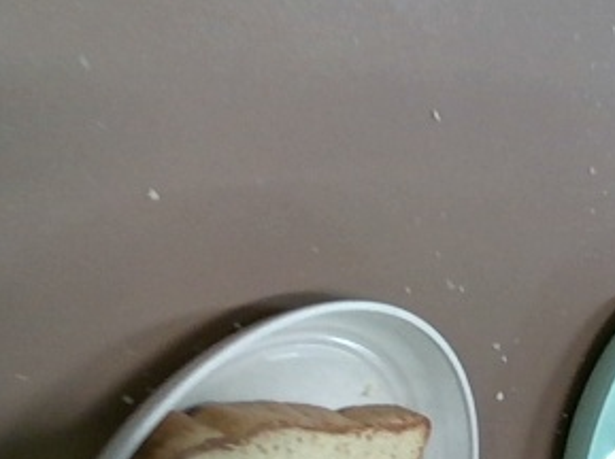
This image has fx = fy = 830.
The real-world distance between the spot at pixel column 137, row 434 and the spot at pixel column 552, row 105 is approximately 25.1 cm.
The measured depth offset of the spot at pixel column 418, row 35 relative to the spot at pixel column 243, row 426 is 4.8 cm.
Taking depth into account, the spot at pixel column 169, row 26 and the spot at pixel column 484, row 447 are 26.7 cm apart.
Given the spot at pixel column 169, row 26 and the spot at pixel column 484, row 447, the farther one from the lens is the spot at pixel column 484, row 447.
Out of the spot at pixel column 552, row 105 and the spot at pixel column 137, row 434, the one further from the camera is the spot at pixel column 552, row 105.
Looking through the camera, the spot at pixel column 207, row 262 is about 26.8 cm away.
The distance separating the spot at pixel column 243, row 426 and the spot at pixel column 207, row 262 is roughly 5.3 cm.
